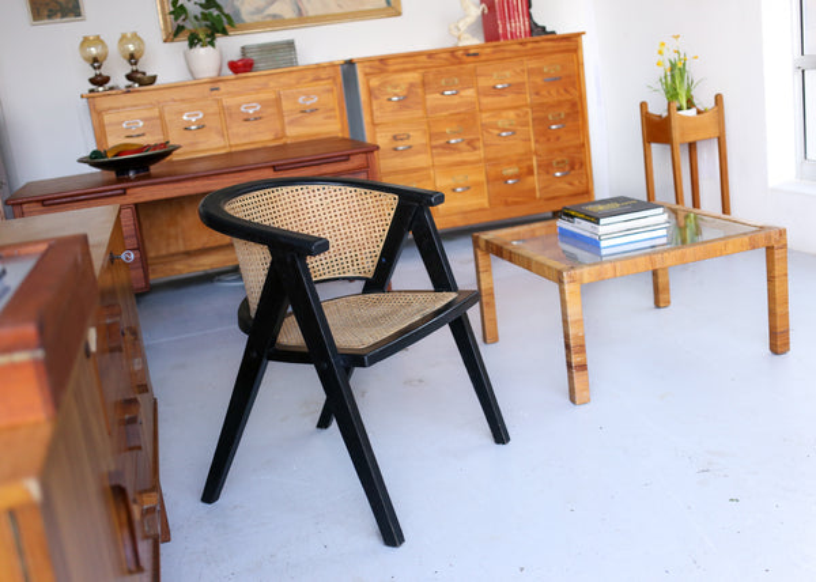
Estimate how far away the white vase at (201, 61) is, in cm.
464.8
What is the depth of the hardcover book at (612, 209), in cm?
260.0
